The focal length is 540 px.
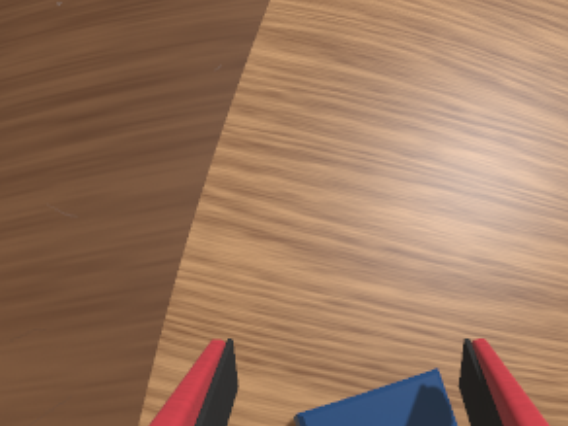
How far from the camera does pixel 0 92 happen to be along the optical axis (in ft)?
0.60

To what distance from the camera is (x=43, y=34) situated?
195 mm

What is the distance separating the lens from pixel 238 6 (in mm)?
199

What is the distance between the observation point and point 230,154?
173 mm

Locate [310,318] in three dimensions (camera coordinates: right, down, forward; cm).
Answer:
(0.7, 3.0, 15.2)

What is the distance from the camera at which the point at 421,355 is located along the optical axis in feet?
0.49

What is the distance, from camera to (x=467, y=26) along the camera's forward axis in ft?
0.65

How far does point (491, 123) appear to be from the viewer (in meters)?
0.18

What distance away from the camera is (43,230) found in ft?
0.53

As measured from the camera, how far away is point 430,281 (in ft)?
0.52
